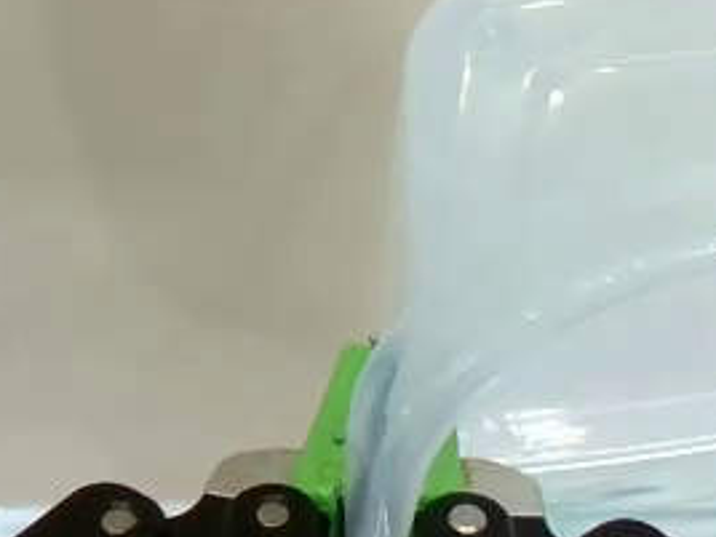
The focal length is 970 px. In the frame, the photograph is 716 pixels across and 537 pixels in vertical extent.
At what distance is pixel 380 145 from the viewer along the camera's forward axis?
0.222 meters

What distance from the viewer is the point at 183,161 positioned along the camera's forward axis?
0.220 meters

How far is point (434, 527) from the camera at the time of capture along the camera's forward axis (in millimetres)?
111

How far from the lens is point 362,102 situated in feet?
0.702

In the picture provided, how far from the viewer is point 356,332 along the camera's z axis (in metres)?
0.264

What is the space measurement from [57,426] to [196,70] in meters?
0.133

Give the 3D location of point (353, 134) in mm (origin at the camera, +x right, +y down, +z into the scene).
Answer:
(-1, -30, 219)

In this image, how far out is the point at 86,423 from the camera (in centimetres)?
28.2

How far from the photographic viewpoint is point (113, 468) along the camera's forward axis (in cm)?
30.0

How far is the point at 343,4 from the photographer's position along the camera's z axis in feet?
0.643

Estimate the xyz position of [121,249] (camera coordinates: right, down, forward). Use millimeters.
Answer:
(-59, -4, 237)

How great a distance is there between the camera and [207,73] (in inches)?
8.05

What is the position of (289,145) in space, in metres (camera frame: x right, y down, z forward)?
(-0.016, -0.028, 0.220)

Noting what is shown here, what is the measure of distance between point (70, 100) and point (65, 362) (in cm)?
8.7
